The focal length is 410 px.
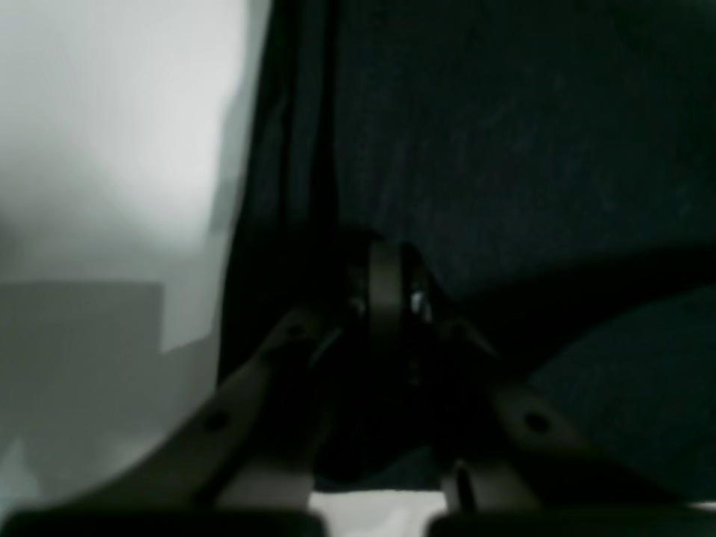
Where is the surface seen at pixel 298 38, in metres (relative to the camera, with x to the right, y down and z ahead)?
(-0.015, -0.060, 0.107)

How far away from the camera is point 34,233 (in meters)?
0.110

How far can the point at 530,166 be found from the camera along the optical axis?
0.122 meters

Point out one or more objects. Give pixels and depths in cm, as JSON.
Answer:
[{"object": "T-shirt", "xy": [564, 150], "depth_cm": 12.1}]

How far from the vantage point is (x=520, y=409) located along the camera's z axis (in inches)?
2.53

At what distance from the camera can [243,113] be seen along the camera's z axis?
0.110 meters

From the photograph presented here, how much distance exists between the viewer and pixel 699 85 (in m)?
0.119

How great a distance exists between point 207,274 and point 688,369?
16.3cm

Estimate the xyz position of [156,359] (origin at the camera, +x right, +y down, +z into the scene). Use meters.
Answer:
(-0.058, 0.026, 0.120)

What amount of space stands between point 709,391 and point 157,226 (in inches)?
7.46

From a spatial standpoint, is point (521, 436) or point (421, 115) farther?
point (421, 115)

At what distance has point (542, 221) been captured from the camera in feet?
0.413

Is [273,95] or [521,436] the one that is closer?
[521,436]

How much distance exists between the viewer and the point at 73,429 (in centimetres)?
12.1

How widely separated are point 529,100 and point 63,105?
12.5cm

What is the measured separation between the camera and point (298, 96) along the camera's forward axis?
10.7 cm

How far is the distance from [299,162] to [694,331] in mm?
144

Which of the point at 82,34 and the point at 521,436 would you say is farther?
the point at 82,34
